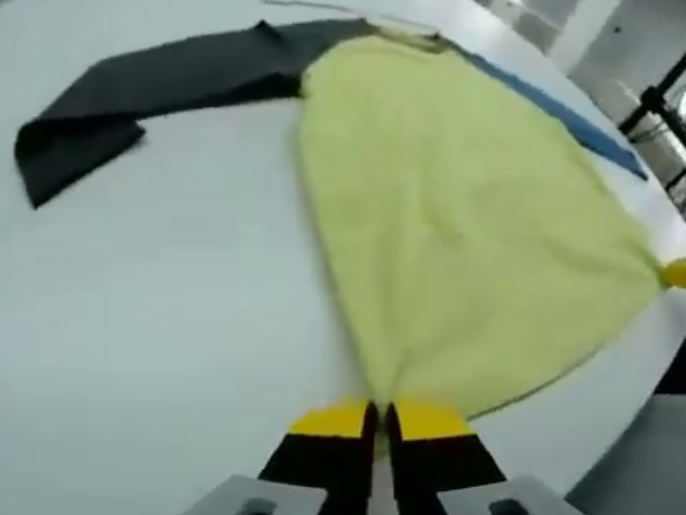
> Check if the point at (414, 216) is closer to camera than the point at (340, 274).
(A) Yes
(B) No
B
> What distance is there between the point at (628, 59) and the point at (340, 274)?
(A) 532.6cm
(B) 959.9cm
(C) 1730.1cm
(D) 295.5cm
A
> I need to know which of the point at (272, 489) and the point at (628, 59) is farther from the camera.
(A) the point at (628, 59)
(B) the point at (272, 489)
A
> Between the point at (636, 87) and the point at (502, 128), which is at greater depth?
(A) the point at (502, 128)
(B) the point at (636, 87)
B
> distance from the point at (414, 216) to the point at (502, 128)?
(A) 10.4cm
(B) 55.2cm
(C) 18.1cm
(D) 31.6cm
C
